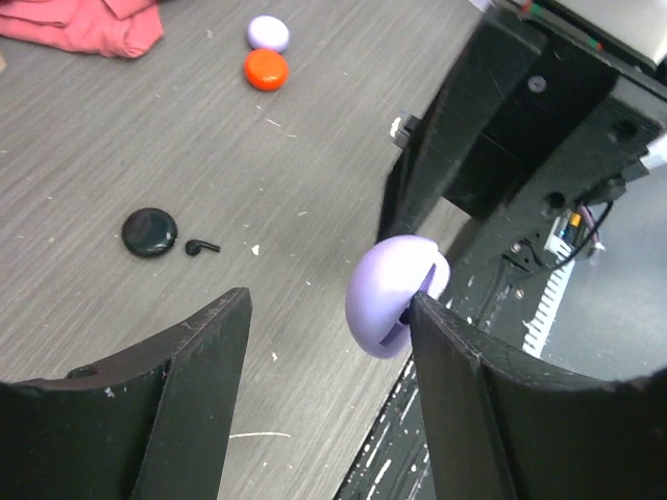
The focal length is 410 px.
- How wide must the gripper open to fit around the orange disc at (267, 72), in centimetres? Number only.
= 4.8
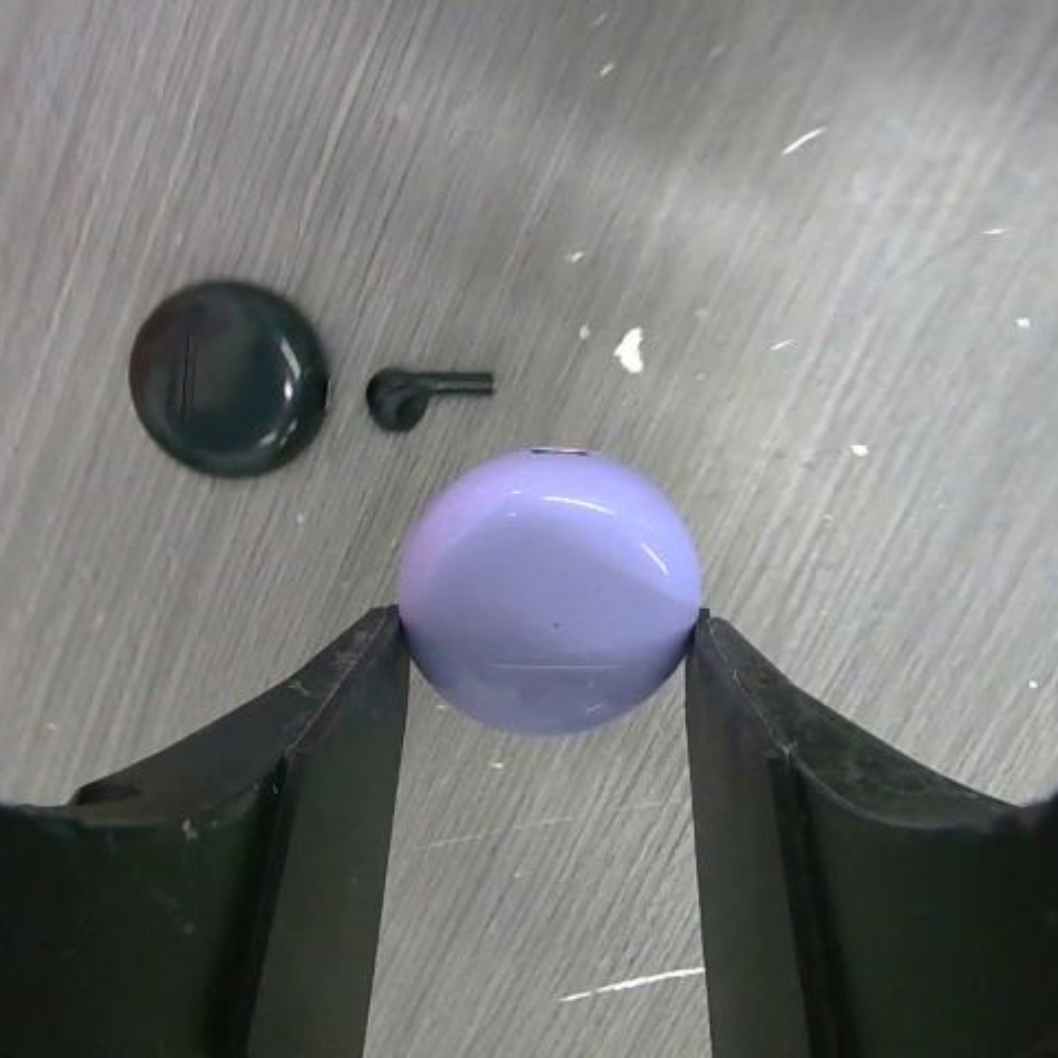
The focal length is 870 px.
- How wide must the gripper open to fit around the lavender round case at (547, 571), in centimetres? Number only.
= 4.7
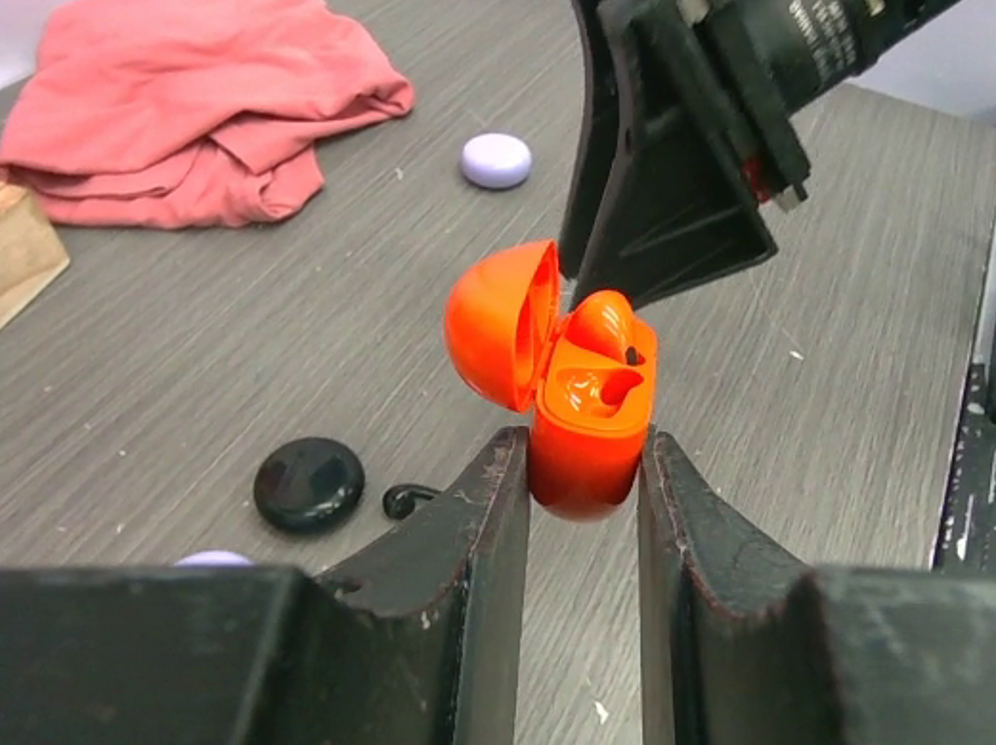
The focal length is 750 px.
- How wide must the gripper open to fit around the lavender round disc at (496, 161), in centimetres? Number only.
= 4.9
